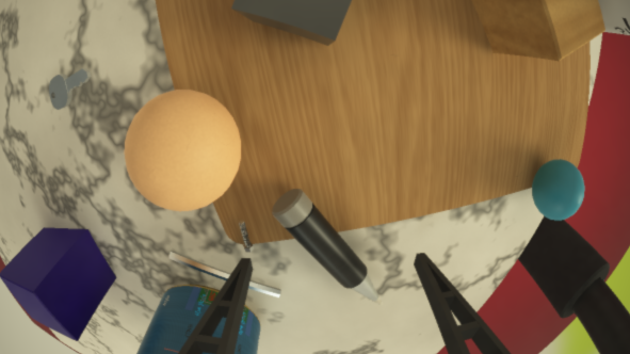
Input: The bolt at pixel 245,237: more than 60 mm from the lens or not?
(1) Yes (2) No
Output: 1
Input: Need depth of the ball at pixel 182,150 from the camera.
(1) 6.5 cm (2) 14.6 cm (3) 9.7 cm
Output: 1
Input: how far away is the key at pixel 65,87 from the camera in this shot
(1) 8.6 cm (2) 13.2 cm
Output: 1
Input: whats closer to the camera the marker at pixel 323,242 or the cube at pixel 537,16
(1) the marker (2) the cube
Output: 2
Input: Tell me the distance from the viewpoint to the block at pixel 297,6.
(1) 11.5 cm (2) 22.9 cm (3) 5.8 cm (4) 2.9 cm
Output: 3
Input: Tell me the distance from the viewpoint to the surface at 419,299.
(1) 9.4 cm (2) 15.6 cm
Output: 2
